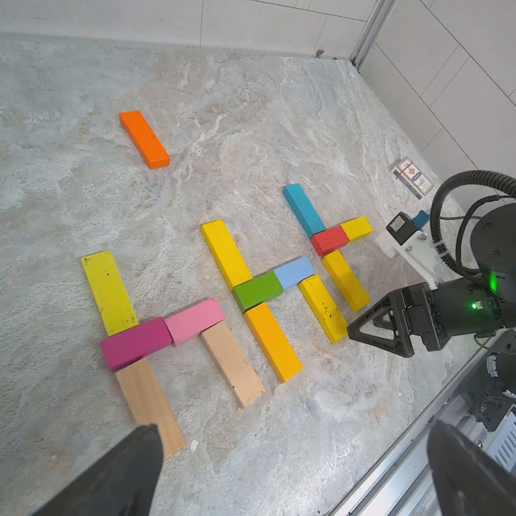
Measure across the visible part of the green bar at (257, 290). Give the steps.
Actual size ≈ 6.0 cm
Edge pixels: (236, 300), (278, 281)
Size in pixels = sqrt((278 - 236)^2 + (300 - 281)^2) = 46 px
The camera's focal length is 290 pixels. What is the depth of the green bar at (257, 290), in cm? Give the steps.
Depth = focal length * actual size / size in pixels = 290 * 6.0 / 46 = 37.8 cm
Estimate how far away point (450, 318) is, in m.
0.304
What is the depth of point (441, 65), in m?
0.660
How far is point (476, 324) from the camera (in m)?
0.295
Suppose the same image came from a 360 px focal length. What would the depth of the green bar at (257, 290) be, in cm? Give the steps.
Depth = focal length * actual size / size in pixels = 360 * 6.0 / 46 = 47.0 cm
